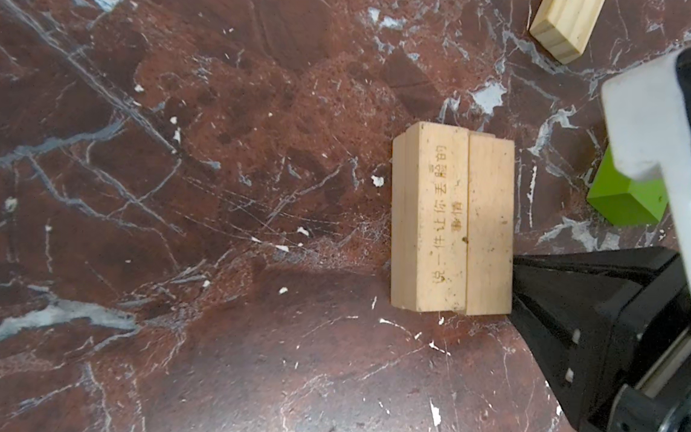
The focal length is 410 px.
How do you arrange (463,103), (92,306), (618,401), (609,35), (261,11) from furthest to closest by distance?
(609,35) → (463,103) → (261,11) → (92,306) → (618,401)

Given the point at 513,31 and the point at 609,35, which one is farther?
the point at 609,35

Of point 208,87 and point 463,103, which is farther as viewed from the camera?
point 463,103

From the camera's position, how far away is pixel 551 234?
0.729 feet

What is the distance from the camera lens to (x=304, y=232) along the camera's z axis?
0.185 meters

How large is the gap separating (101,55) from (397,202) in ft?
0.419

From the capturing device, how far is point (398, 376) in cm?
19.2

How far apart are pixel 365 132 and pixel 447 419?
141 millimetres

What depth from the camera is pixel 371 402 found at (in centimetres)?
18.7

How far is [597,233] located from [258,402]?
0.688 ft

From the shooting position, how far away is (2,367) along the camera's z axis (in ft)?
0.506

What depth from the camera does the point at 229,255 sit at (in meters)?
0.177

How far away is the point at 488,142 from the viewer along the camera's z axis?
0.595 ft

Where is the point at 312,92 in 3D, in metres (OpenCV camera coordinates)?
(-0.014, -0.051, 0.191)

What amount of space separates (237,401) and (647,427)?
14.9 cm

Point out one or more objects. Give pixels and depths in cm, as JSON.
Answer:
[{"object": "marble table", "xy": [67, 209], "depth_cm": 16.3}]

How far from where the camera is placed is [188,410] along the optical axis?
167 mm

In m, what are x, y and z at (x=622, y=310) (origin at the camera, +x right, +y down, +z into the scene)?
(0.095, 0.030, 0.127)
